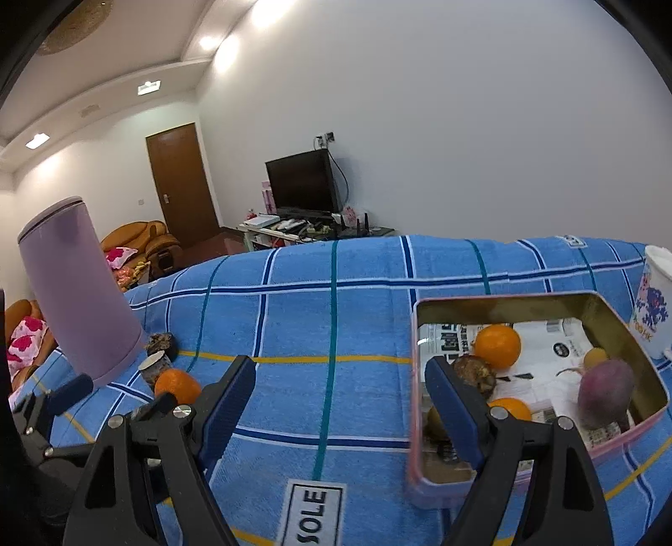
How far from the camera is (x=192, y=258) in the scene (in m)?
3.273

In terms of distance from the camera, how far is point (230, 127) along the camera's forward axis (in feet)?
8.138

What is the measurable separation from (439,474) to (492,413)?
8.8 centimetres

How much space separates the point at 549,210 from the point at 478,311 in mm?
1047

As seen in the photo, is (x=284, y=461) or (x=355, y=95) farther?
(x=355, y=95)

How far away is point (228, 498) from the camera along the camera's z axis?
11.7 cm

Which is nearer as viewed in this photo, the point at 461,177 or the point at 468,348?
the point at 468,348

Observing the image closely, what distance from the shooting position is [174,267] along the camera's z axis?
2.772 metres

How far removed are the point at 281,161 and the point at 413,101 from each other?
1.153 m

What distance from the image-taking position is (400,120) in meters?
1.134

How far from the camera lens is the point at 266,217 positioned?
2.203m

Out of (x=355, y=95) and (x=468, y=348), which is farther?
(x=355, y=95)

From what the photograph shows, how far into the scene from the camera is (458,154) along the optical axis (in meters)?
1.013

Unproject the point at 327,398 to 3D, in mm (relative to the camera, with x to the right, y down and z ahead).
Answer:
(-9, 85, 188)

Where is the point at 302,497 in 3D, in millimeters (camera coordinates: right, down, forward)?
(-22, 126, 119)

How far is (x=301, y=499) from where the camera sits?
0.117 meters

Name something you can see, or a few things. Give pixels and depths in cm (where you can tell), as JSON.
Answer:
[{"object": "blue checked towel", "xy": [336, 318], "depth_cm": 25.1}, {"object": "tall lilac canister", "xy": [80, 294]}, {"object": "white cup", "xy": [654, 306]}, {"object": "pink tin", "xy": [508, 481]}]

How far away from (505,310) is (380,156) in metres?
1.400
